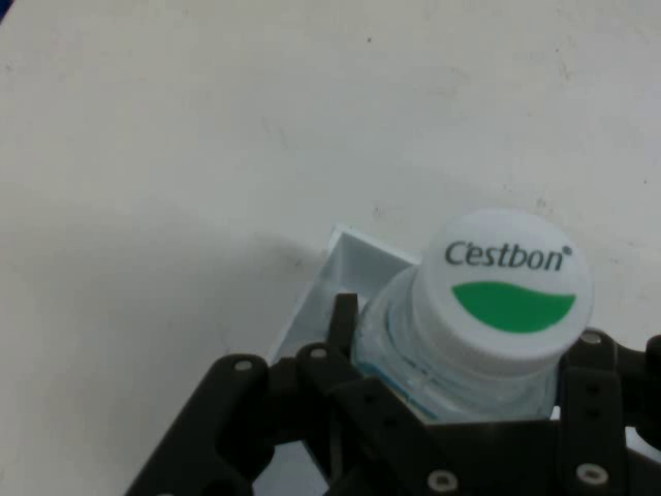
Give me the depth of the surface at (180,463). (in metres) That's 0.105 m.
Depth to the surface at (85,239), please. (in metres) I'd say 0.299 m.
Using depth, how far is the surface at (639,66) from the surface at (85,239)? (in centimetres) Around 29.8 cm.
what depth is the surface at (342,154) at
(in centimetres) The depth is 31.6 cm.
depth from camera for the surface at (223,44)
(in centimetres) About 34.1 cm.
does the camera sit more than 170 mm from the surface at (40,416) yes
